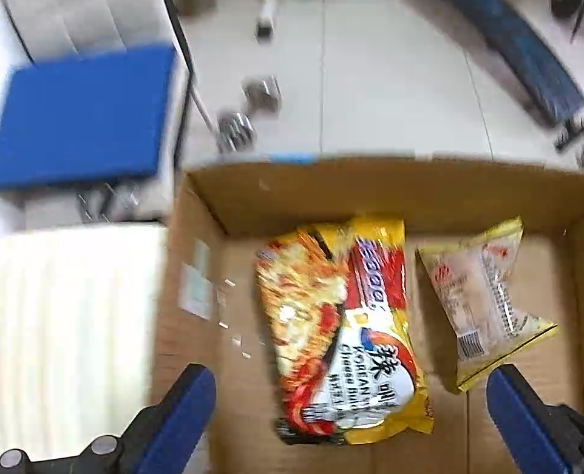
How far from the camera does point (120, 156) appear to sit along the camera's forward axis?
2.124 feet

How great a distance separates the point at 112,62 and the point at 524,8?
1.828 metres

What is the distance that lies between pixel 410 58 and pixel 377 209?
1.310 m

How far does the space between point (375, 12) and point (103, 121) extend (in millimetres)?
1281

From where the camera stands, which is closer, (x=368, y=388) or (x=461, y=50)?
(x=368, y=388)

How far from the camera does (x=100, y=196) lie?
2.290ft

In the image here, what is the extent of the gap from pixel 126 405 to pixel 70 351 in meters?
0.084

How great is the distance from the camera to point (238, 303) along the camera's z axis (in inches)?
11.45

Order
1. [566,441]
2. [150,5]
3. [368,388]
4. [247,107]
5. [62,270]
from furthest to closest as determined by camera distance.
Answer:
[247,107], [150,5], [62,270], [368,388], [566,441]

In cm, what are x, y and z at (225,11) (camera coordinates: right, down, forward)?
(-34.0, -103.0, 147.9)

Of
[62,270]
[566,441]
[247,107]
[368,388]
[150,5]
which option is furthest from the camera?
[247,107]

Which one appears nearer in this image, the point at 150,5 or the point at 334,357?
the point at 334,357

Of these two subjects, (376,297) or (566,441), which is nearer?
(566,441)

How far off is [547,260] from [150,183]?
0.672m

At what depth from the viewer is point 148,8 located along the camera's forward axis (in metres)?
0.639

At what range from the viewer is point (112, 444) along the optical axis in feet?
0.229

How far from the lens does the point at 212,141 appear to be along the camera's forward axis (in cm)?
123.6

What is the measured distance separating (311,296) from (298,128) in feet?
3.475

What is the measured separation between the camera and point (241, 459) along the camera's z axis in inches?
10.03

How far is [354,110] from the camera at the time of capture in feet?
4.068

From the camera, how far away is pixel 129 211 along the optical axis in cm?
69.3

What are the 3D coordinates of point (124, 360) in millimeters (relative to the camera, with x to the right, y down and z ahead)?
(-157, 108, 306)

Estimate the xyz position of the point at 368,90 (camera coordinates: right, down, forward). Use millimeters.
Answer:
(262, -532, 1262)
